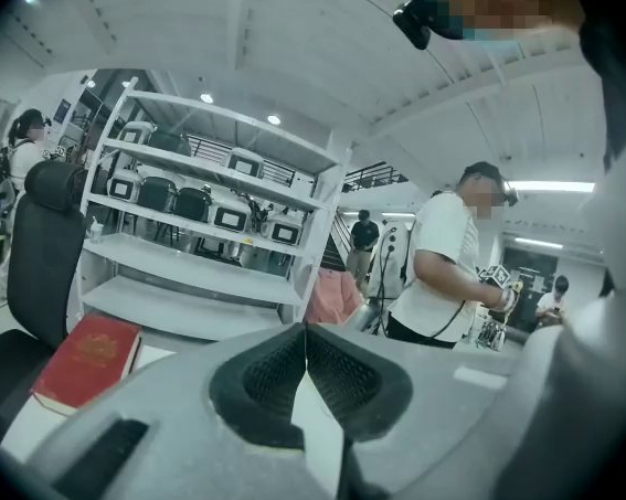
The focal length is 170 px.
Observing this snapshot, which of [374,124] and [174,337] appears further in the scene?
[374,124]

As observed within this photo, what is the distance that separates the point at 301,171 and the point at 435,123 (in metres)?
1.82

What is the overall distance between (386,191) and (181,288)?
5.11 m

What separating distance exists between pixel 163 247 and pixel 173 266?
46.6 cm

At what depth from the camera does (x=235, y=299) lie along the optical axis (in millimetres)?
1799

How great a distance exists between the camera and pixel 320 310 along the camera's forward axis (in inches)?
60.57

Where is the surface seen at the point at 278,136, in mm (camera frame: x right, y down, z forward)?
(-260, -886, 1122)

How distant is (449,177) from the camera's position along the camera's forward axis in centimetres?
245.4

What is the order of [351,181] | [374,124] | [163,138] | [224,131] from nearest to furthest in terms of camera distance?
[163,138] < [224,131] < [374,124] < [351,181]

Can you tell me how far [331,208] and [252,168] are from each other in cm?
73.5

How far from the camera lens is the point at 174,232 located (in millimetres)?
2958

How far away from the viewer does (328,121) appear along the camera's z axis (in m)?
1.81

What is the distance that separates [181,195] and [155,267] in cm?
60.4

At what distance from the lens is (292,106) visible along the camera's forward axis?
162.2cm

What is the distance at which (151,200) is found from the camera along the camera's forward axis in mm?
931

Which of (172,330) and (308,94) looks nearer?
(172,330)

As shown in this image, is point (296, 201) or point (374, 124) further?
point (374, 124)

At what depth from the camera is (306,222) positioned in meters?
1.88

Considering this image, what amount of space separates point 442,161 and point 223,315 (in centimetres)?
375.4

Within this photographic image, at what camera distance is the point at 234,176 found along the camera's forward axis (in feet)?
3.36

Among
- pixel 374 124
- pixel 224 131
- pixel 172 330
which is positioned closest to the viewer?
pixel 172 330

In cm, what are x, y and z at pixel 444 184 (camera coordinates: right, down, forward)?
(268.5, -129.1, 277.6)

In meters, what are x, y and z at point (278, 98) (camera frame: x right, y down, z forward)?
(-0.394, -1.820, 1.546)
